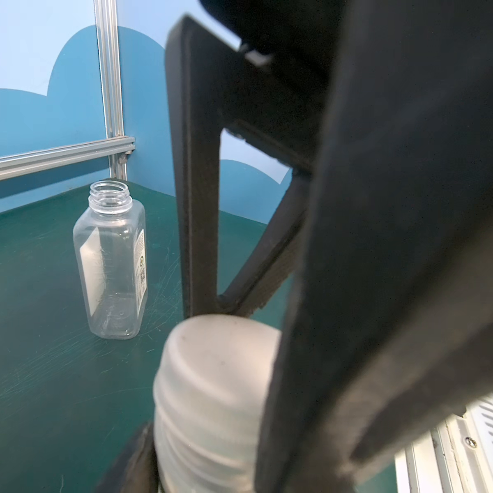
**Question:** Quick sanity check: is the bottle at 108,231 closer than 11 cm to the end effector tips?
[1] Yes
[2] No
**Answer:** [2]

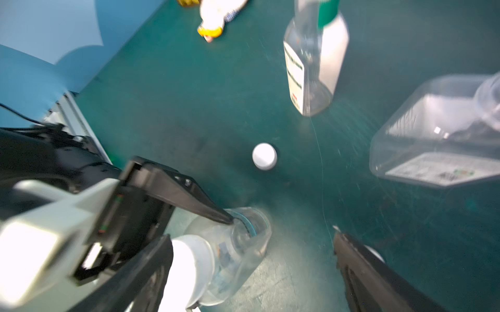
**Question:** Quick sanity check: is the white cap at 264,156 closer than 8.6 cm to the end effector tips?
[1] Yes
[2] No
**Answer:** [2]

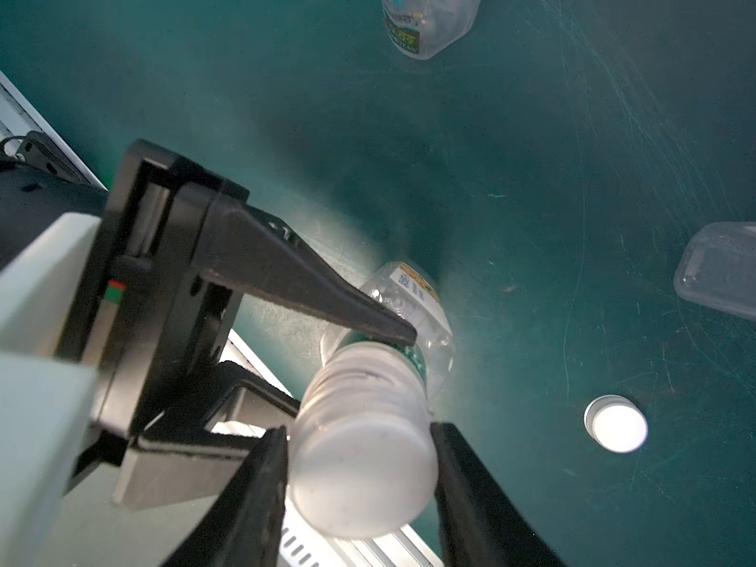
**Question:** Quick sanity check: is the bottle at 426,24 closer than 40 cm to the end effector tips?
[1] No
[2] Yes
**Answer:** [2]

